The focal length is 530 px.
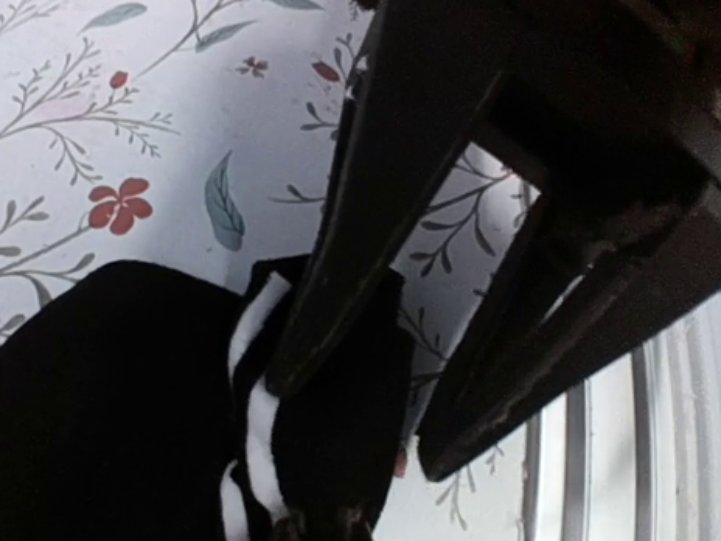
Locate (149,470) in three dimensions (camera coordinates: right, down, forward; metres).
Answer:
(-0.043, 0.041, 0.097)

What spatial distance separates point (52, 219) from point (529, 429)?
0.457 ft

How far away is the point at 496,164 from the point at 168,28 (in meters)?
0.125

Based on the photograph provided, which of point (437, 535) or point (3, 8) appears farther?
point (3, 8)

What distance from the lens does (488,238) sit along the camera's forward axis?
0.534 ft

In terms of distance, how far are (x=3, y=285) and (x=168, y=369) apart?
4.7 cm

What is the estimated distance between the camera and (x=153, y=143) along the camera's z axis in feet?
0.457

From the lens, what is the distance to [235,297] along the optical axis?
12.3cm

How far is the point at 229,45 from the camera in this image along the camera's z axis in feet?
0.549

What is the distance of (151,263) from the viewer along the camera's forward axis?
0.404ft

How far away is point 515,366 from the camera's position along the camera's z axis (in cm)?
9.8

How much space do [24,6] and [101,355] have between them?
5.48 inches

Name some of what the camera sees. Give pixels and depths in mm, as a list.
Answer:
- black ankle sock [92,436]: 97 mm

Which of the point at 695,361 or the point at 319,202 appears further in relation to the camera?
the point at 695,361

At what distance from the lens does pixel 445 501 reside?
0.392 ft

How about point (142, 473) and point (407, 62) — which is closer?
point (407, 62)

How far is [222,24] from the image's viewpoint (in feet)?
0.566

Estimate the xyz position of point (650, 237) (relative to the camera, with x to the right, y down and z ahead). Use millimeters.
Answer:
(50, -6, 83)
